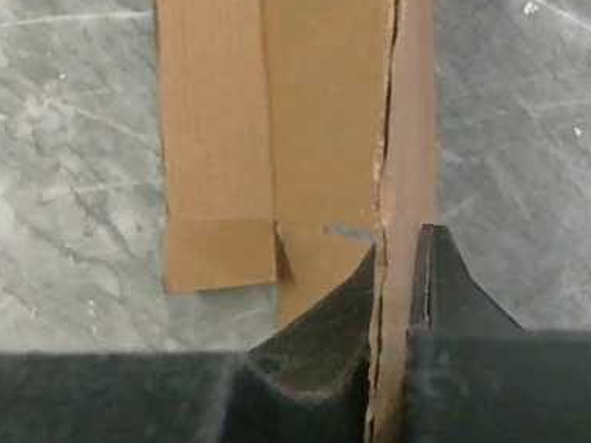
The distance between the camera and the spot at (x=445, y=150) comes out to 35.1 cm.
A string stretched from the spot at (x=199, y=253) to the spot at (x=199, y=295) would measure 2.2 cm.
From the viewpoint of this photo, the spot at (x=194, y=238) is 31.4 cm away.
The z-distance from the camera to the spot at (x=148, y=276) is 31.8 cm.
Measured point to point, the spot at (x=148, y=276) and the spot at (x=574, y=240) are 22.2 cm apart.
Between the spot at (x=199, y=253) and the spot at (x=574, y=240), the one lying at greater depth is the spot at (x=574, y=240).
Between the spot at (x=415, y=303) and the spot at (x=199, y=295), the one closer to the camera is the spot at (x=415, y=303).
